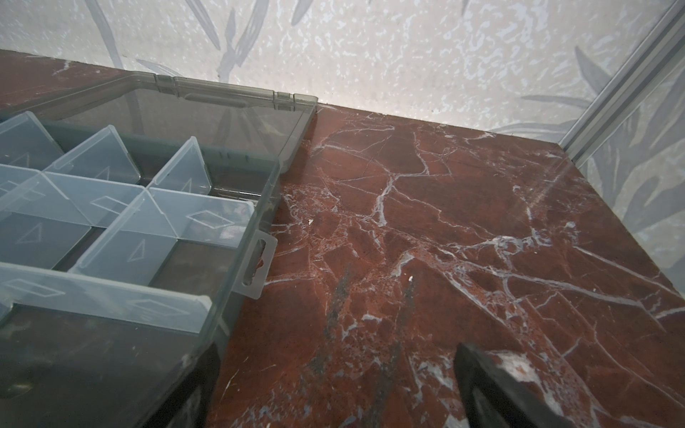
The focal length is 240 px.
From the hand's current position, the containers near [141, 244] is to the left.
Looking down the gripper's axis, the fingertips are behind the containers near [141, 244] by 8.0 centimeters.
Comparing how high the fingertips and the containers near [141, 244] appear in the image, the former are lower.
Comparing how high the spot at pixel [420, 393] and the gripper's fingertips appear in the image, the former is lower.
